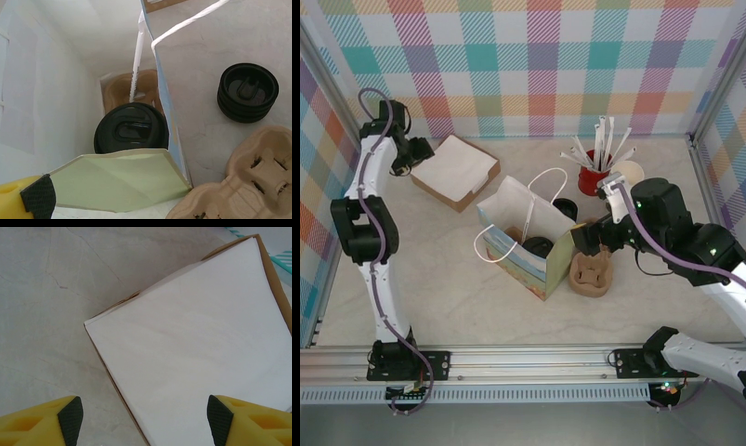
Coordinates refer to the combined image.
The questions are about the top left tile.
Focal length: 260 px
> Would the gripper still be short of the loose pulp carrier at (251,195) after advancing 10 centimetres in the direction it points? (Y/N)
Y
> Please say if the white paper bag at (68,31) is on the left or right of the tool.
Left
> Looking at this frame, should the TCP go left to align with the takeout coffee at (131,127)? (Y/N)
Y
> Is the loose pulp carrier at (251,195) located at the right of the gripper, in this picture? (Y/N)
Y
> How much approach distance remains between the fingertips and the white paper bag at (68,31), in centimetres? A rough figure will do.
About 25 centimetres
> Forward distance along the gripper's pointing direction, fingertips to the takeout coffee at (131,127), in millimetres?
About 182 millimetres
